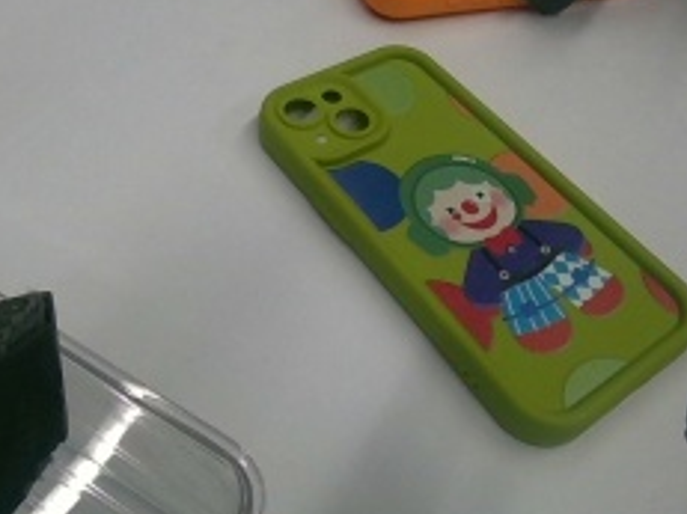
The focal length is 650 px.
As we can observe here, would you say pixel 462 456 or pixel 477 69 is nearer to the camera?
pixel 462 456

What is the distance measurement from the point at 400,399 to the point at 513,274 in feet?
0.17

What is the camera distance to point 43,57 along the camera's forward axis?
25.1 cm

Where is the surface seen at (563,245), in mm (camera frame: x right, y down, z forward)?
(70, -4, 209)

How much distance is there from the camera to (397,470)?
172 mm

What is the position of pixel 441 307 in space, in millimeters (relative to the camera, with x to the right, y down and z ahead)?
(29, 15, 191)

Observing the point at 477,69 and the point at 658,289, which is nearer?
the point at 658,289

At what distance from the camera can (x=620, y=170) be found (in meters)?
0.25

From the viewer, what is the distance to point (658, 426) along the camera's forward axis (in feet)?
0.62

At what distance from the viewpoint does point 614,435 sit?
0.19 metres

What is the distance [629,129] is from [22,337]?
24.9 cm

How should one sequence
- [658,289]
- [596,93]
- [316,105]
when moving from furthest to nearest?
1. [596,93]
2. [316,105]
3. [658,289]

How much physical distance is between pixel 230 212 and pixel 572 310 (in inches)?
4.44

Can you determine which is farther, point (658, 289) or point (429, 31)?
point (429, 31)

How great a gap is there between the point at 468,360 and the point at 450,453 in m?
0.03

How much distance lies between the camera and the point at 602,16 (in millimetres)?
305

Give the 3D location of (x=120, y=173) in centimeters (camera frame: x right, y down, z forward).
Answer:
(-7.7, -2.9, 22.1)

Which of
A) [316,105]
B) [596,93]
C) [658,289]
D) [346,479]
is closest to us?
[346,479]

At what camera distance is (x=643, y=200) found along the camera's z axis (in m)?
0.24

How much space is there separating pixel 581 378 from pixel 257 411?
0.298ft

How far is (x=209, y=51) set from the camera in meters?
0.26

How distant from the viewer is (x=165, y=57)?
0.26 m

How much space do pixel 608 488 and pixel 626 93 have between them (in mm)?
171
